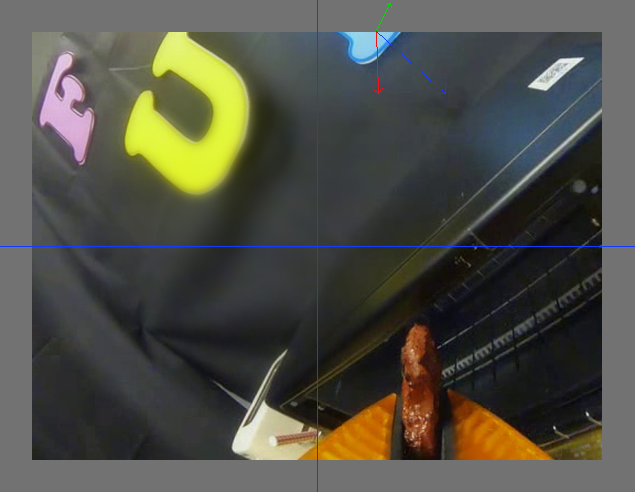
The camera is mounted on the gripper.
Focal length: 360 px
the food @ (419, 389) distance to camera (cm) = 10.7
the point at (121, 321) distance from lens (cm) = 101.5
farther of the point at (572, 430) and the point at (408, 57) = point at (408, 57)
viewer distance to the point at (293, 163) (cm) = 56.8
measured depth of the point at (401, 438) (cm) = 9.6
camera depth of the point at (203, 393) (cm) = 90.3
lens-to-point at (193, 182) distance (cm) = 66.2
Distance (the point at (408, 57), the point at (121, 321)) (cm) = 112.3
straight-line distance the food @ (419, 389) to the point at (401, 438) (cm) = 2.0
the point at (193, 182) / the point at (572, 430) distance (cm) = 70.3
